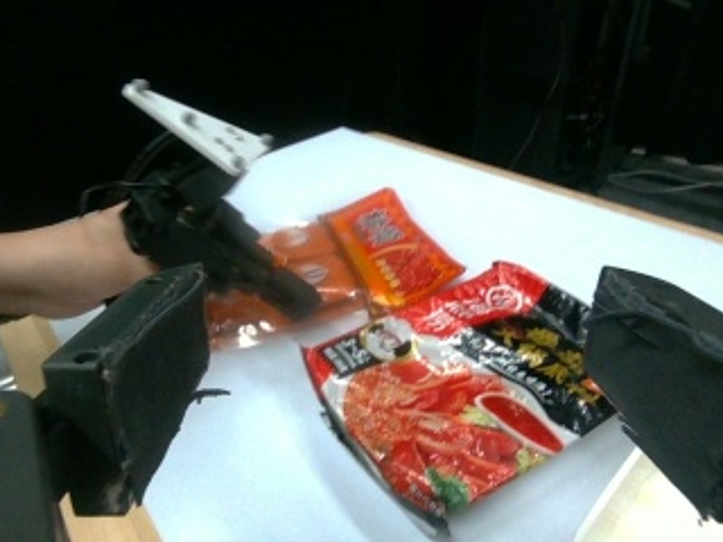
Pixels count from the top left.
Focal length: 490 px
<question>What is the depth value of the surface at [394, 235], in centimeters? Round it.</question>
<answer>That's 48 centimeters.</answer>
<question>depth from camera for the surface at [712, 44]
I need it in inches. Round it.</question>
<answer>Close to 71 inches.</answer>
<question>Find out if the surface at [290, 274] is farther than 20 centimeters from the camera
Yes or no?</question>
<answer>yes</answer>
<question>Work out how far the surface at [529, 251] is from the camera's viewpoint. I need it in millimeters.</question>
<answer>I'd say 465 millimeters.</answer>
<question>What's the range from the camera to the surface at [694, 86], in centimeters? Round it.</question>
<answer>It's 190 centimeters away.</answer>
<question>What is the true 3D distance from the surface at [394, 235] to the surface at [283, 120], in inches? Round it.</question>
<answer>Straight line: 45 inches.</answer>
